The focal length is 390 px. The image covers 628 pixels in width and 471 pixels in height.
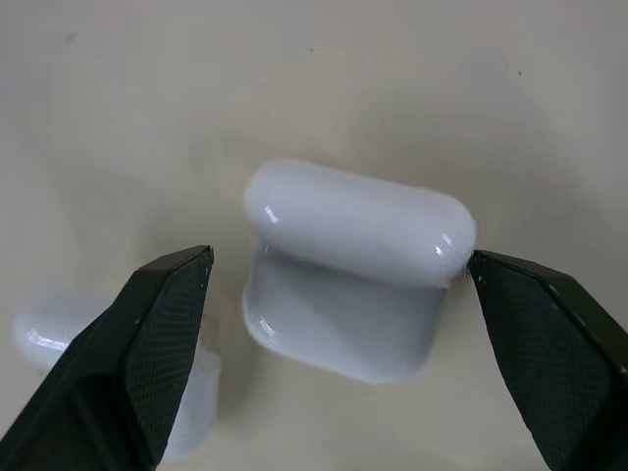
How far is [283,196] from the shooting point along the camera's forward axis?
84 millimetres

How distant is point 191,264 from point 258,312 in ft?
0.080

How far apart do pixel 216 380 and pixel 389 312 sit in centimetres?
5.5

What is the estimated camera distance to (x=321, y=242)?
8.3 cm

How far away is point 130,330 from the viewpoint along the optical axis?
0.060 metres

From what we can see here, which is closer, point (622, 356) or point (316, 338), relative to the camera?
point (622, 356)

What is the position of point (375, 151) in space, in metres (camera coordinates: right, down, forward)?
(0.016, -0.022, 0.101)

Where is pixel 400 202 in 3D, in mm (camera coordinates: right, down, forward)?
(18, -7, 78)

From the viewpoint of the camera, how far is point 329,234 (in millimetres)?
82

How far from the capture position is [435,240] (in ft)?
0.252

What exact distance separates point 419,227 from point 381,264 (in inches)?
0.43

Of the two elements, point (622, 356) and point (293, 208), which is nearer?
point (622, 356)

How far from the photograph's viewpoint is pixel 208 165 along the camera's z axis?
0.115 meters

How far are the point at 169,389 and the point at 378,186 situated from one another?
57mm

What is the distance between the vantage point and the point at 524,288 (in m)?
0.074

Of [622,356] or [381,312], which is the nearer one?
[622,356]

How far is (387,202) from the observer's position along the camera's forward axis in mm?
78

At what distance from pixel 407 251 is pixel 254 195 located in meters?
0.035

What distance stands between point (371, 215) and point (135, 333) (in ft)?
0.155

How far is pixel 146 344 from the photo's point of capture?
0.063 metres

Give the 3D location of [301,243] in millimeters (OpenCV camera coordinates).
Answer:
(-2, 1, 84)
